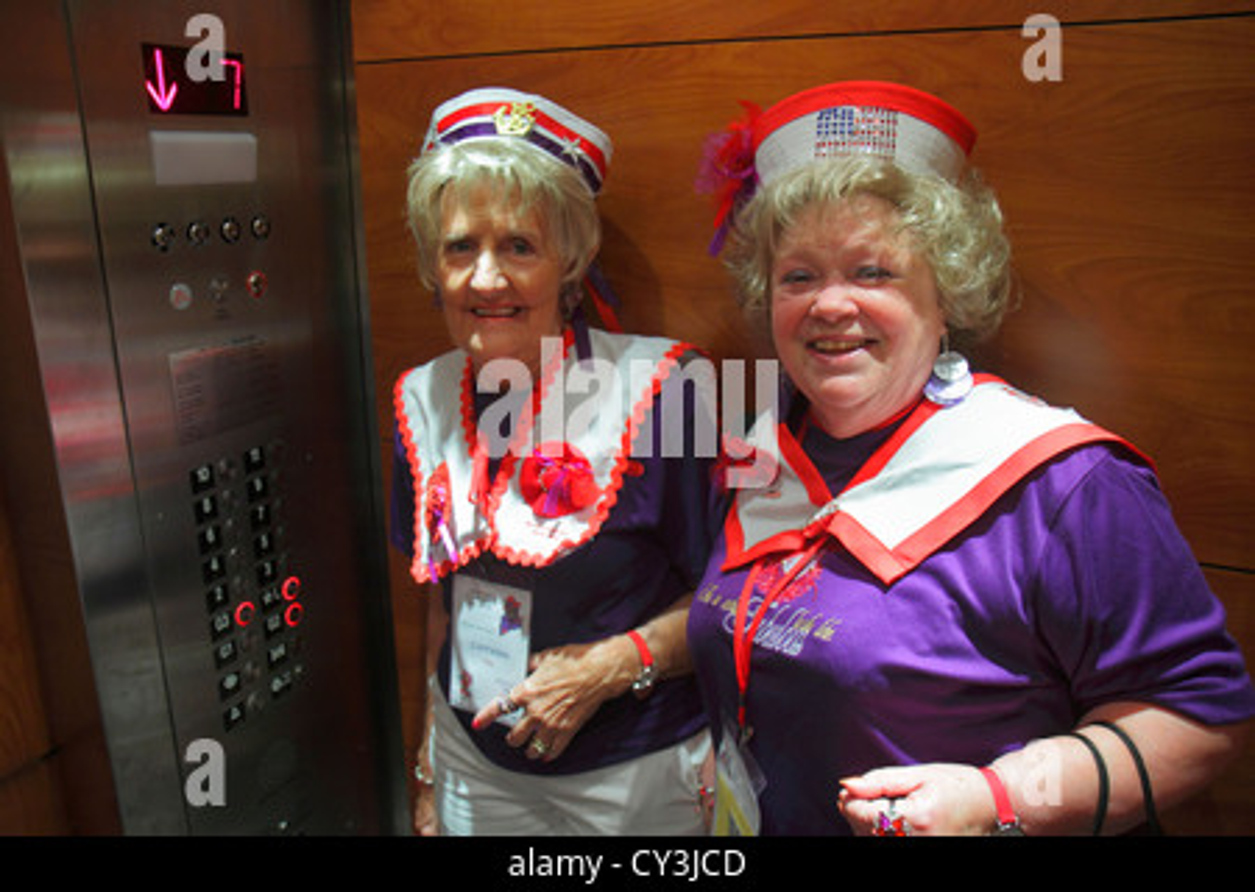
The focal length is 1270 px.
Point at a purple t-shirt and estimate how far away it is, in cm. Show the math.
Position in the image: (603, 597)
Edge pixels: (567, 773), (665, 388)
Apparent span = sqrt((665 - 567)^2 + (773 - 388)^2) = 397 px
Actual span: about 41.1 cm
Distance from the camera = focal length * actual span / apparent span = 1270 * 41.1 / 397 = 131.5 cm
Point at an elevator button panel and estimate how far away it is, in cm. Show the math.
Position in the image: (246, 581)
Edge pixels: (235, 455), (257, 712)
Apparent span = sqrt((257 - 235)^2 + (712 - 455)^2) = 258 px
Actual span: about 28.5 cm
Distance from the camera = focal length * actual span / apparent span = 1270 * 28.5 / 258 = 140.3 cm
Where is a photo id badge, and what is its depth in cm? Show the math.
Position in the image: (489, 642)
Edge pixels: (483, 706), (492, 583)
Apparent span = sqrt((492 - 483)^2 + (706 - 583)^2) = 123 px
Actual span: about 13.0 cm
Distance from the camera = focal length * actual span / apparent span = 1270 * 13.0 / 123 = 134.2 cm
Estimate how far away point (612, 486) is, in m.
1.279
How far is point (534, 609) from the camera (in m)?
1.308
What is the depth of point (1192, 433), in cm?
120.5
